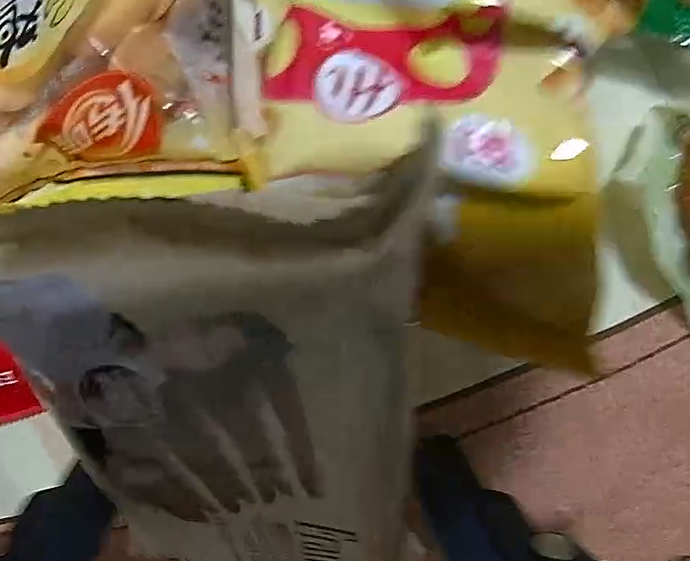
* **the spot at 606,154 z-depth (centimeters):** 9.6
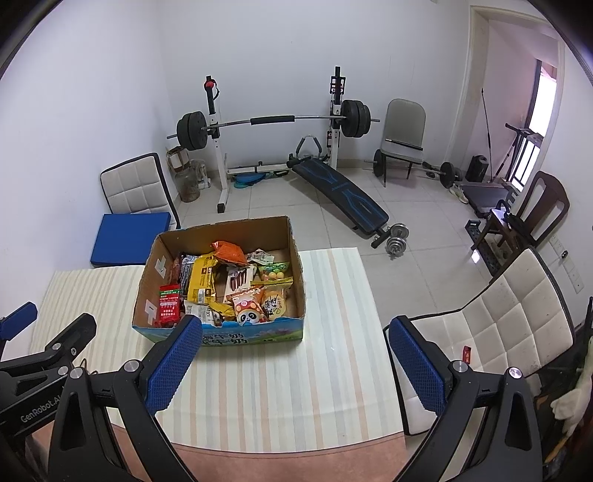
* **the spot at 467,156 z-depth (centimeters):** 200.9
